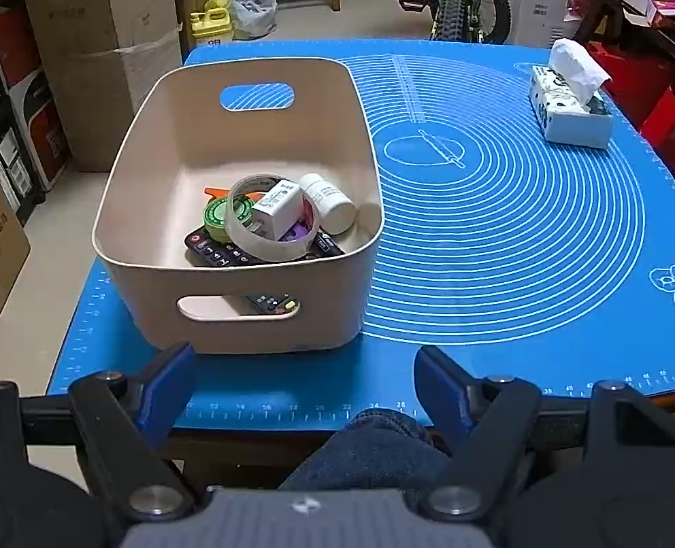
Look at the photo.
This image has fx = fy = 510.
farther item, the point at 664,134 vs the point at 243,378: the point at 664,134
the point at 497,266 range from camera: 463 millimetres
the point at 538,31 camera distance: 1613 millimetres
the point at 118,136 range from camera: 1232 millimetres
Euclidean distance the point at 328,357 to the point at 664,134: 1063 millimetres
